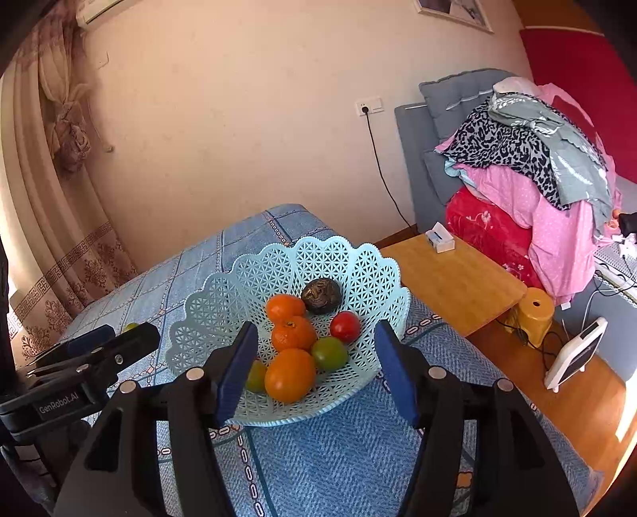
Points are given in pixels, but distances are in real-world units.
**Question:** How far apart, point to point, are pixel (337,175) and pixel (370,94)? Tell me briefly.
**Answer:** The distance separating pixel (337,175) and pixel (370,94) is roughly 21.4 in.

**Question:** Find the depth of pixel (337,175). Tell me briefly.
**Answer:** Pixel (337,175) lies at roughly 51.7 in from the camera.

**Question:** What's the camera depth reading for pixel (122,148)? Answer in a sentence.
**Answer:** Relative to the camera, pixel (122,148) sits at a depth of 33.5 in.

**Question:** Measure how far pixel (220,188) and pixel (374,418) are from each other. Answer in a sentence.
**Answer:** A straight line from pixel (220,188) to pixel (374,418) would be 48.6 in long.

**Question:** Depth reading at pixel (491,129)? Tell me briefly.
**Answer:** In camera coordinates, pixel (491,129) has a depth of 35.6 in.

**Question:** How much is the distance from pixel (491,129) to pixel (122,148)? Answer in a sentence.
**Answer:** Measured in 3D, the distance from pixel (491,129) to pixel (122,148) is 75.5 in.

